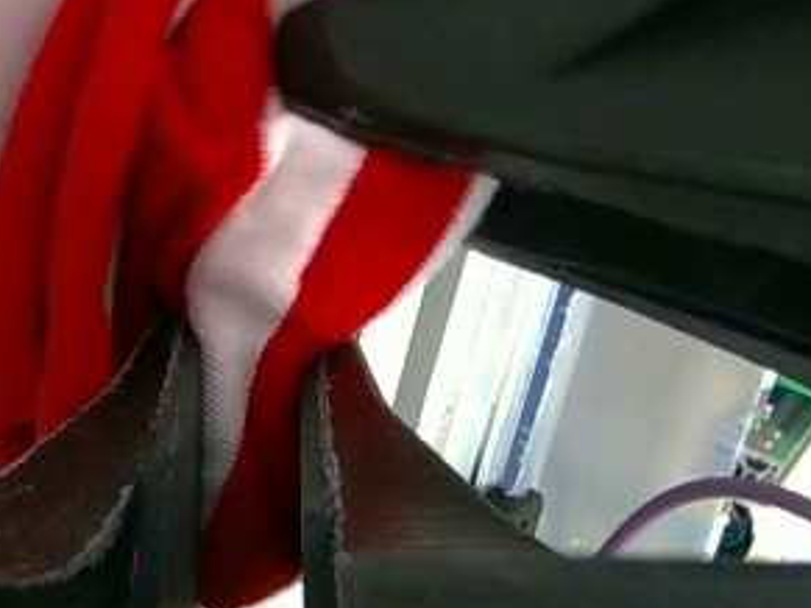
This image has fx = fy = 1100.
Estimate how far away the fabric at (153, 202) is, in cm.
12.6
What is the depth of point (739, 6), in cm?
11.5
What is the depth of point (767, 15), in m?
0.114
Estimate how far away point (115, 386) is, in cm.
11.0
